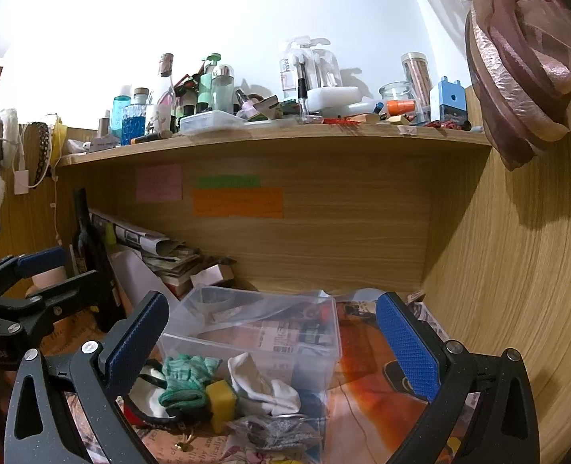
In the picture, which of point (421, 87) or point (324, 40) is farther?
point (324, 40)

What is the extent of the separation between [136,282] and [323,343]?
374mm

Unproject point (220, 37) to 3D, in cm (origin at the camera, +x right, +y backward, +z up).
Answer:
(-15.2, -44.8, 47.4)

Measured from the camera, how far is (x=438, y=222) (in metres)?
0.410

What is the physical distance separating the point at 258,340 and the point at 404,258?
1.112 ft

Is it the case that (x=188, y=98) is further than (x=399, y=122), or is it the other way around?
(x=188, y=98)

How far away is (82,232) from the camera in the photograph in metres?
0.345

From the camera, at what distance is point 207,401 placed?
0.672 ft

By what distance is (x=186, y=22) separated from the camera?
0.443 m

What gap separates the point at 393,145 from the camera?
314mm

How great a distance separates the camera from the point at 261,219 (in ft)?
1.688

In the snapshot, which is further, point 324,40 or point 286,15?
point 286,15

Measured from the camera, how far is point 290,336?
0.418 m

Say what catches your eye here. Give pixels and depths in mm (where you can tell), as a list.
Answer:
- white sock (262, 384): 252 mm
- green knit glove (187, 376): 241 mm
- dark wine bottle (91, 257): 354 mm
- grey glittery cloth (274, 432): 191 mm
- cluttered shelf (270, 135): 266 mm
- clear plastic bin (254, 328)

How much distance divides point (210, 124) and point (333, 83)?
0.271 meters

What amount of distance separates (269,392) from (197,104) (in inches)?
17.55

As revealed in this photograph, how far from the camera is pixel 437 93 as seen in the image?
282 mm

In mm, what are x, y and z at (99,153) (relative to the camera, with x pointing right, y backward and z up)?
(-306, -307, 129)
